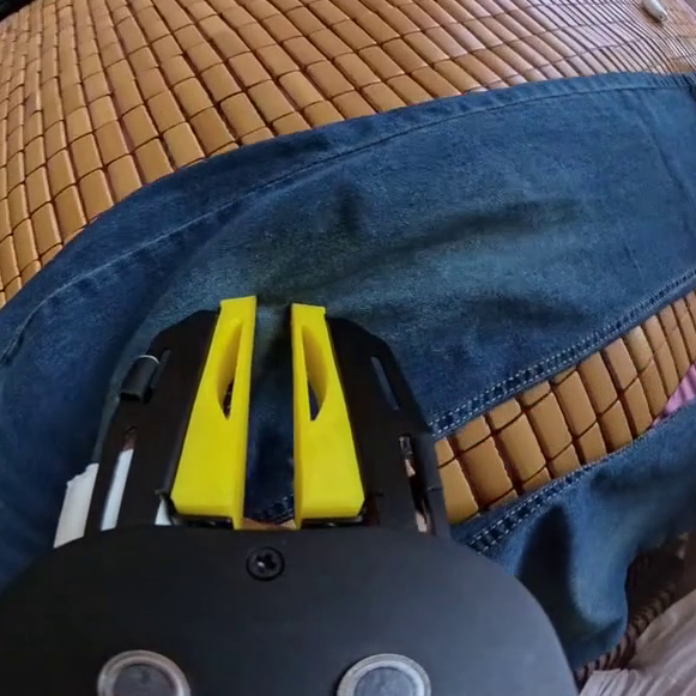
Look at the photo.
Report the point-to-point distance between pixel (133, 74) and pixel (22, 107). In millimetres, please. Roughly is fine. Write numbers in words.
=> one hundred twenty-seven millimetres
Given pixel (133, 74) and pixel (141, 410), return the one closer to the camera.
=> pixel (141, 410)
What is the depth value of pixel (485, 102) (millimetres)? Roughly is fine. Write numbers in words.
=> one hundred seventy-three millimetres
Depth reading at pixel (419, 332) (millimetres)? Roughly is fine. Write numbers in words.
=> one hundred fifty-three millimetres
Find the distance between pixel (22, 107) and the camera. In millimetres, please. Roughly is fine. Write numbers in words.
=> one hundred forty-nine millimetres
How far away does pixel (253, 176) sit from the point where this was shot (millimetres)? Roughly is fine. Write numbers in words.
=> one hundred fifty millimetres
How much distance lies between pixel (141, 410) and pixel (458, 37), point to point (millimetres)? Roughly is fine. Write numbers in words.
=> three hundred nine millimetres
